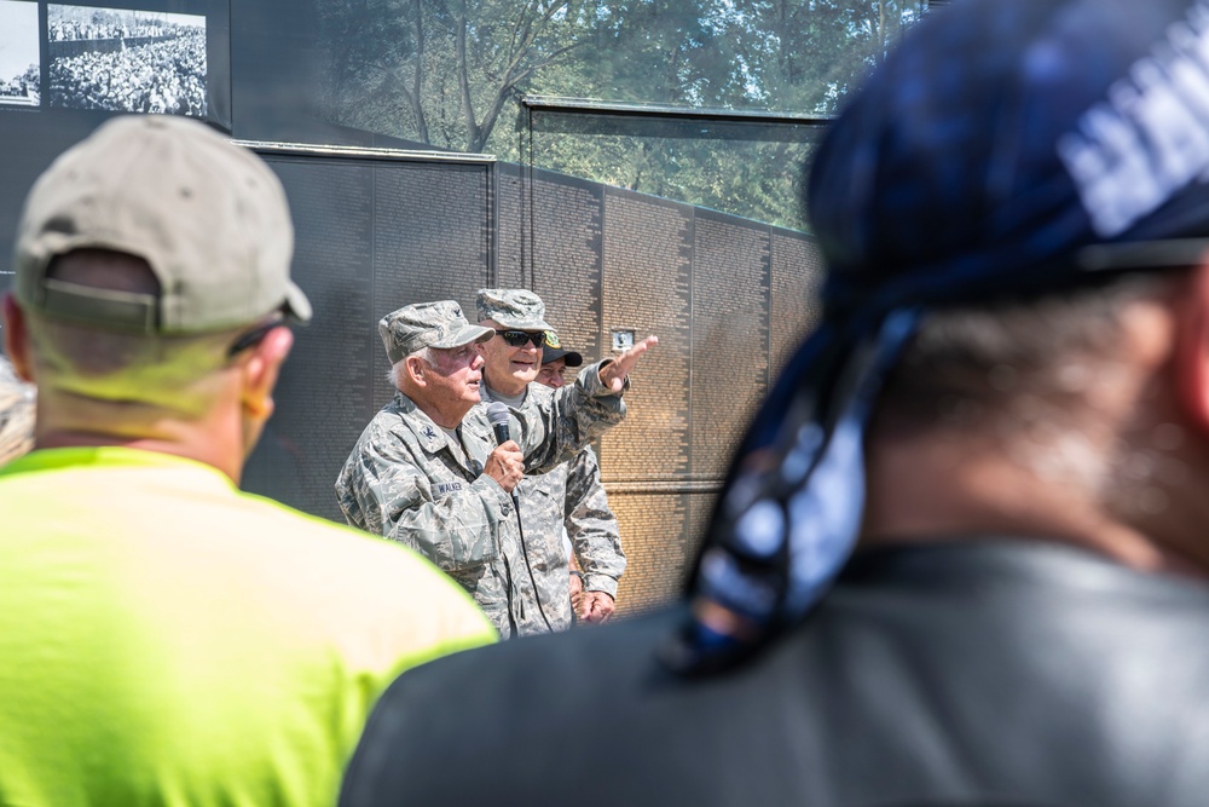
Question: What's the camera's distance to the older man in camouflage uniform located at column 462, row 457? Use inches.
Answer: 165 inches, roughly.

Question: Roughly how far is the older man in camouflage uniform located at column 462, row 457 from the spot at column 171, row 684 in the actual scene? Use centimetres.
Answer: Roughly 203 centimetres.

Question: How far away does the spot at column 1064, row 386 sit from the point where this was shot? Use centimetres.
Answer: That's 182 centimetres.

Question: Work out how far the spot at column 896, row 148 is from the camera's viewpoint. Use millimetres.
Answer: Estimated at 1844 millimetres.

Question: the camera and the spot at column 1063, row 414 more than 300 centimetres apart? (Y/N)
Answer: N

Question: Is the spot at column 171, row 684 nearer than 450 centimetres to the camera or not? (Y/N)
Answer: Y

